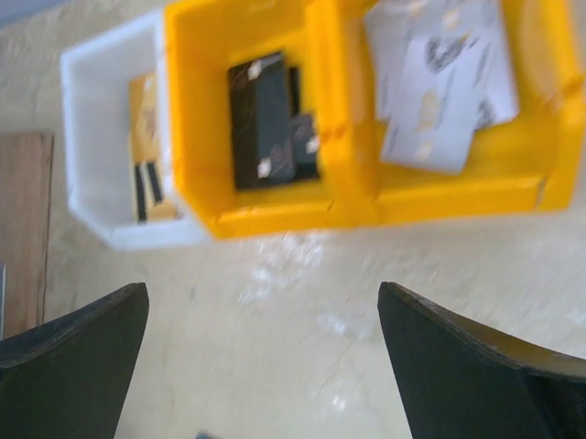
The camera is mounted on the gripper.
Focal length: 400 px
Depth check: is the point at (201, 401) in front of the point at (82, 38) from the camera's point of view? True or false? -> True
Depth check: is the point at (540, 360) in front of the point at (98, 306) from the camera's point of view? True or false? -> True
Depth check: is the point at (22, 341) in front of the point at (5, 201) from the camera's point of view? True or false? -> True
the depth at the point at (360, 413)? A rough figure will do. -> 31 cm
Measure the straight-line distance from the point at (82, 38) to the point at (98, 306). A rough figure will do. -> 45 cm
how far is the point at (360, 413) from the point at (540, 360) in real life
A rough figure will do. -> 26 cm
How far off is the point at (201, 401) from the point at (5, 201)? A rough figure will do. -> 36 cm
